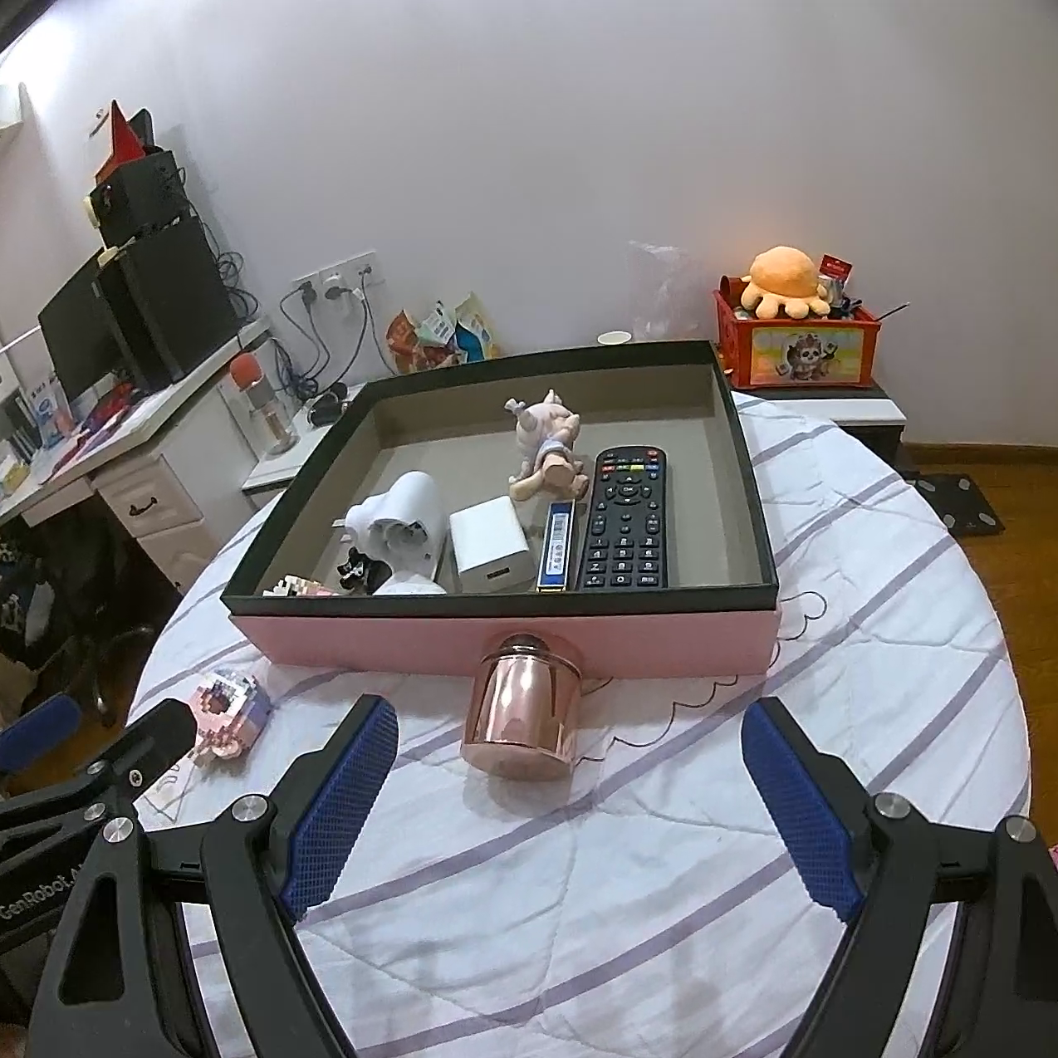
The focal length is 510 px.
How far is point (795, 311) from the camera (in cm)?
83.8
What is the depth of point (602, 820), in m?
0.19
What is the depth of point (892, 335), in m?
1.04
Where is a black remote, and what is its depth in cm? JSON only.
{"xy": [624, 552], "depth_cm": 25.7}
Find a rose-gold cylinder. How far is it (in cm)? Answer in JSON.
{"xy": [527, 691], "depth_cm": 19.8}
